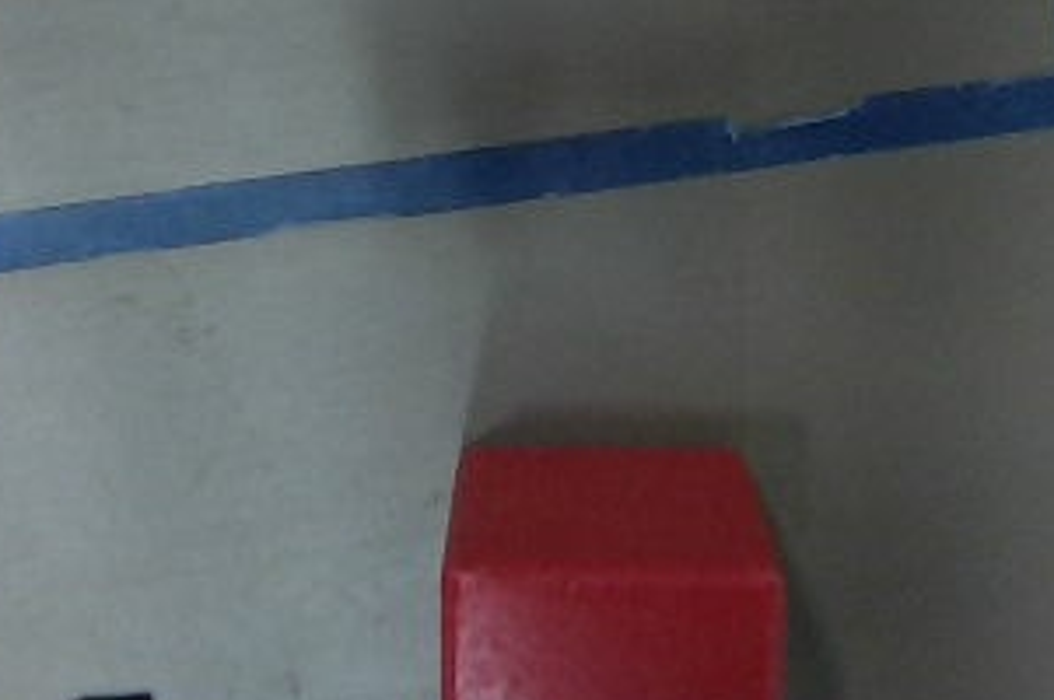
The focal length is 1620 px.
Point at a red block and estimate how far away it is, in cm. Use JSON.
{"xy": [614, 572], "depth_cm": 23.3}
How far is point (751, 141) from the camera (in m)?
0.270
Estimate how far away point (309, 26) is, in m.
0.267
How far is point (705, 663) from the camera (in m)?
0.234
